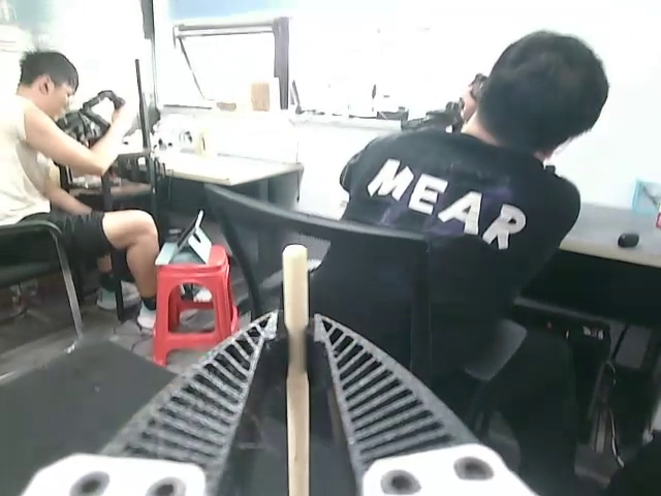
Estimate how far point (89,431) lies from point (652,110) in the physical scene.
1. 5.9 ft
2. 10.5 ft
1

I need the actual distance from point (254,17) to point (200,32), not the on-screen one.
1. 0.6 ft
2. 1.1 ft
2

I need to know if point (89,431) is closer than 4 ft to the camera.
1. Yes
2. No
1

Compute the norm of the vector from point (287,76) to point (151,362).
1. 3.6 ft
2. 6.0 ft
2

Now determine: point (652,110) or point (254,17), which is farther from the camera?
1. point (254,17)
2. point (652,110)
1

